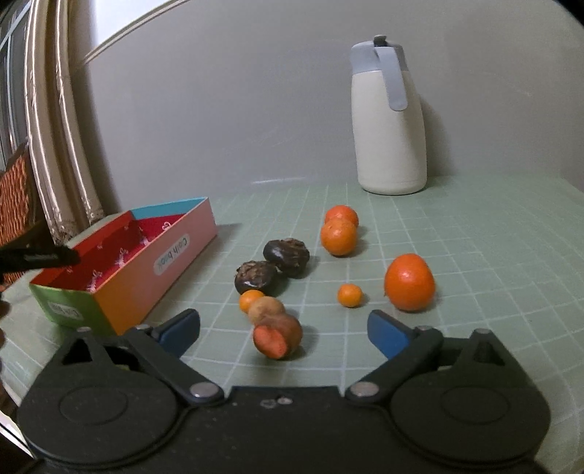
- Camera-wise, pixel (218, 377) or pixel (281, 271), which is closer?
= pixel (218, 377)
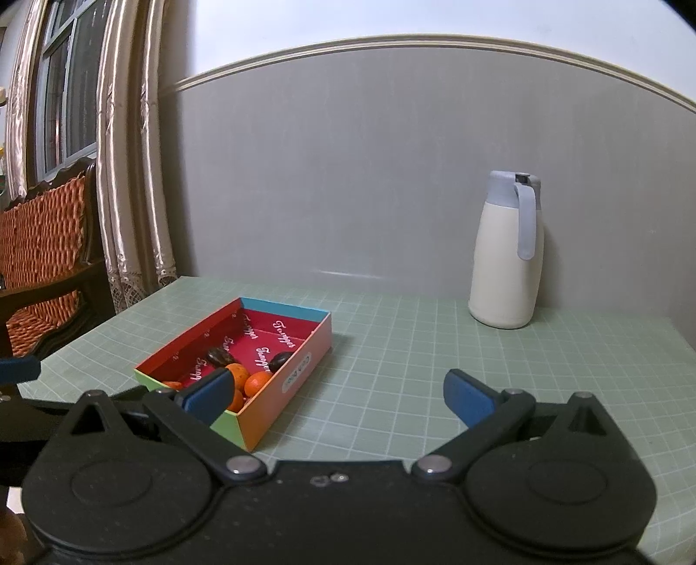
- Camera-wise, pixel (433, 124) or pixel (163, 183), which is closer?
= pixel (433, 124)
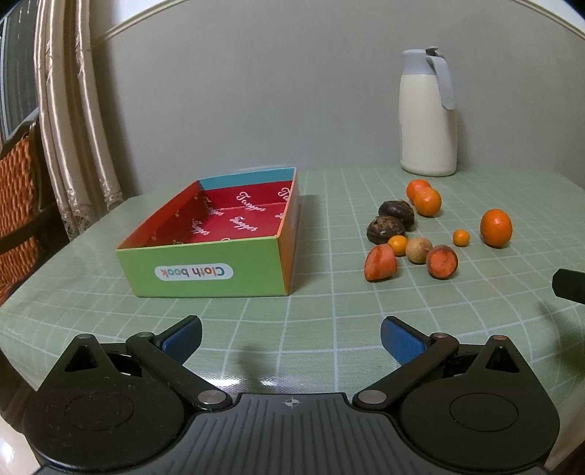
- Camera-wise, pixel (368, 314) or pixel (256, 152), which is closer?
= pixel (368, 314)
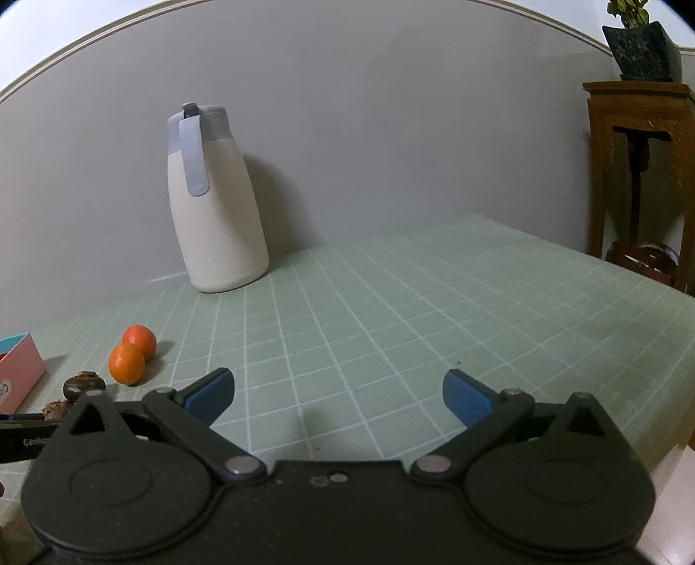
- Camera-wise, pixel (279, 162) or pixel (272, 307), which is closer?
= pixel (272, 307)
